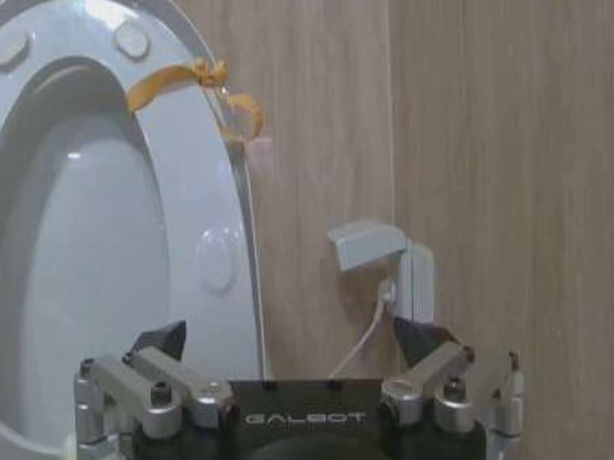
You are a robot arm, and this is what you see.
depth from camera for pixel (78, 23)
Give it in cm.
44.8 cm
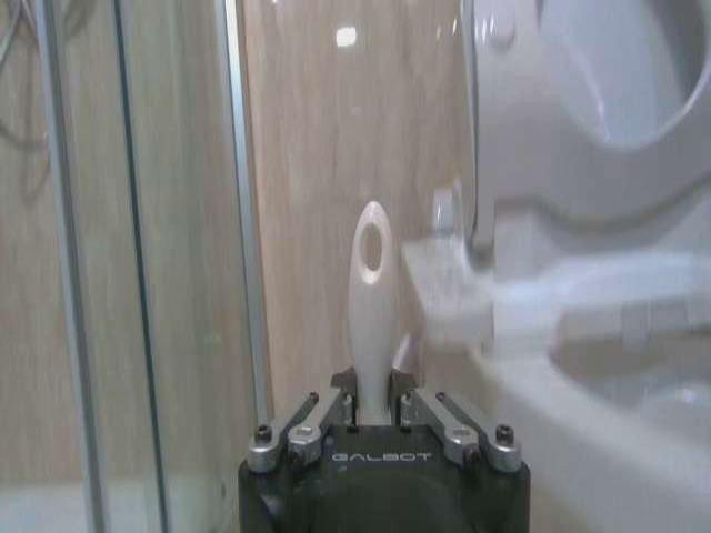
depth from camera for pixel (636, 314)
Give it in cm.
38.5 cm
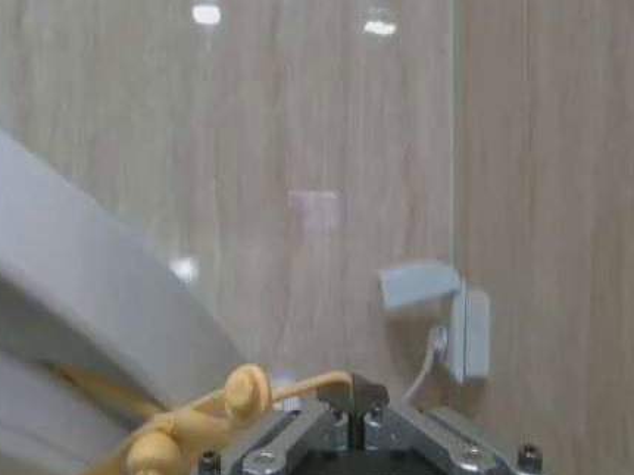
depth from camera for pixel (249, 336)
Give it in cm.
67.9 cm
